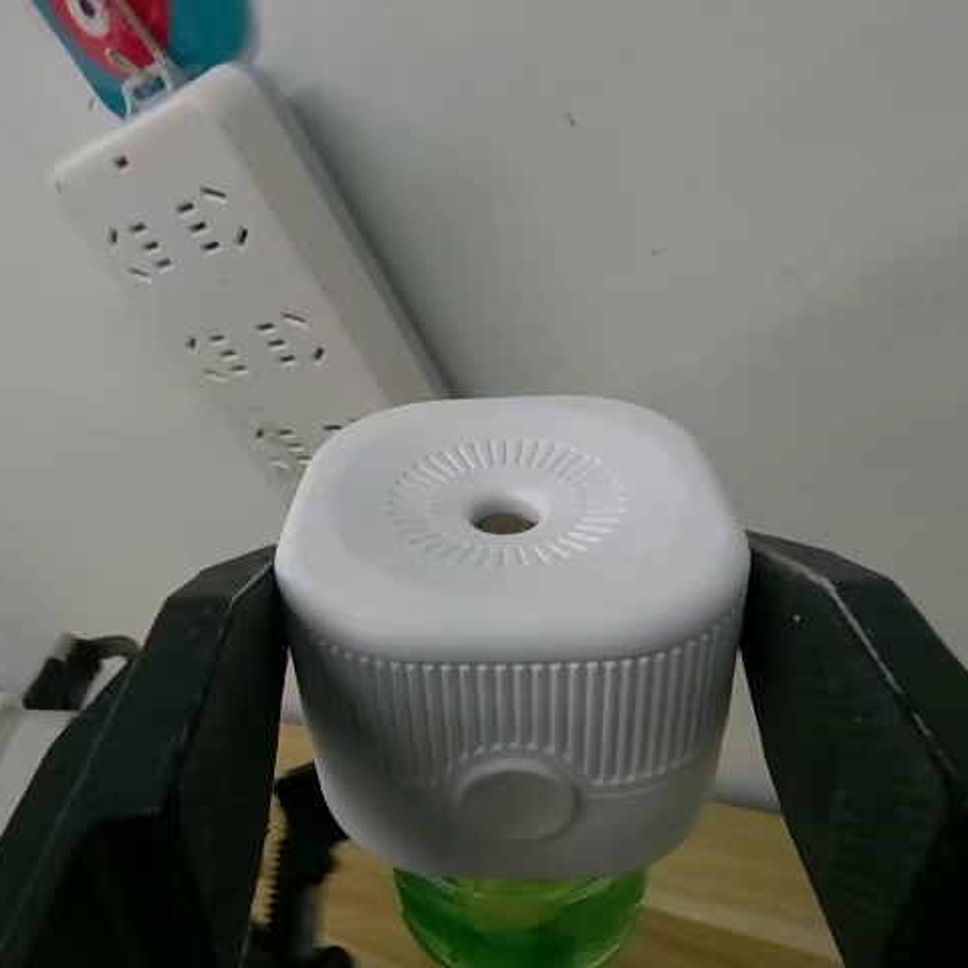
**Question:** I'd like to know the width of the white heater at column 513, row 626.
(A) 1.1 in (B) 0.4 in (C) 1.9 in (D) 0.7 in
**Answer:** (C) 1.9 in

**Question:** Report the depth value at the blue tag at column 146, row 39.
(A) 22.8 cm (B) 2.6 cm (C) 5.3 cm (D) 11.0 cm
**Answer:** (A) 22.8 cm

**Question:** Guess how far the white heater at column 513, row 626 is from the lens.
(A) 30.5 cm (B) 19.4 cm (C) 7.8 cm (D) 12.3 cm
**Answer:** (C) 7.8 cm

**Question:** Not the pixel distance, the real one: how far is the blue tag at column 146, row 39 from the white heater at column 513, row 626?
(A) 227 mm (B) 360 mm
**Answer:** (A) 227 mm

